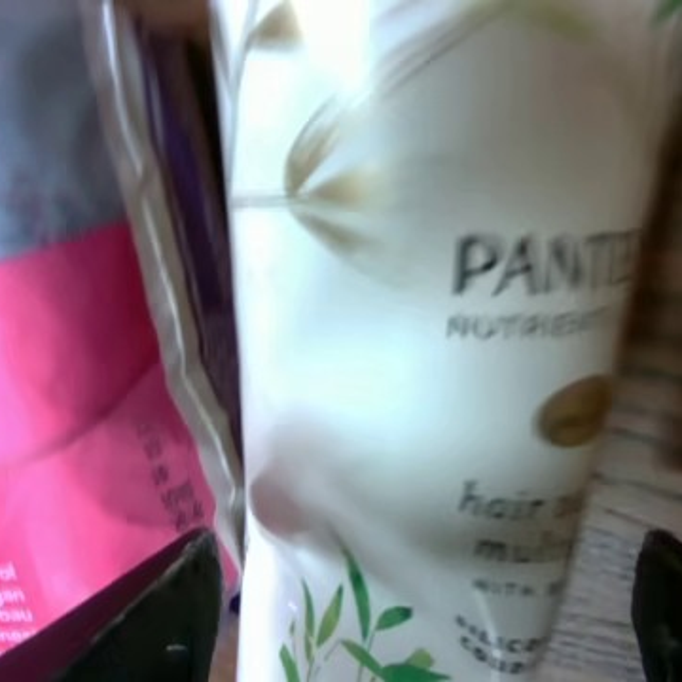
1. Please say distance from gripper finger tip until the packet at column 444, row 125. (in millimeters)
66 millimeters
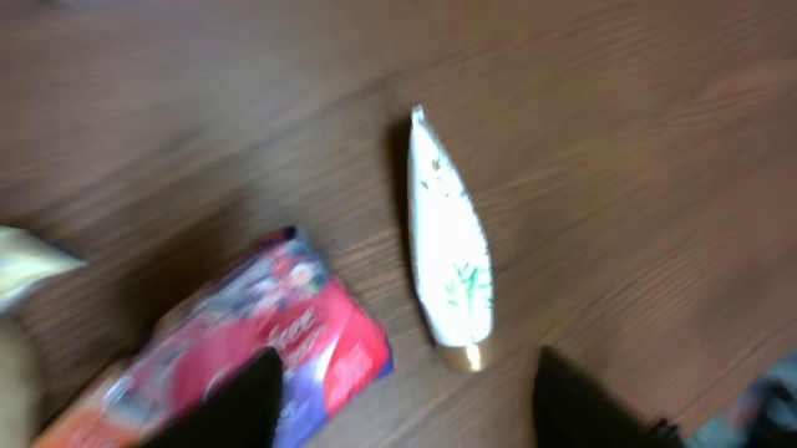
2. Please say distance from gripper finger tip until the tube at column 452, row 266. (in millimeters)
220 millimeters
